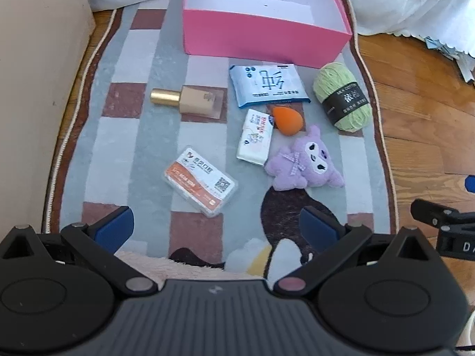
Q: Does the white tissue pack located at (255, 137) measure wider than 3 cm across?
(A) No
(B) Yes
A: B
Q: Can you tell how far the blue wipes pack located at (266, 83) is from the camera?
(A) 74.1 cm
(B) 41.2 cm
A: B
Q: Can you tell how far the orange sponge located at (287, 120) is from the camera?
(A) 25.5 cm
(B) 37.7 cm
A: B
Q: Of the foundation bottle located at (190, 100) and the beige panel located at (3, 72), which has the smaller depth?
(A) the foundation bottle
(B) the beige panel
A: B
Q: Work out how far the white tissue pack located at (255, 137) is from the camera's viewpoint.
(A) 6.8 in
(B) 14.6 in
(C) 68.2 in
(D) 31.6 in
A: B
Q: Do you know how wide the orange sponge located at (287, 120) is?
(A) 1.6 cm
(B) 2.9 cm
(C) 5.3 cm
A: C
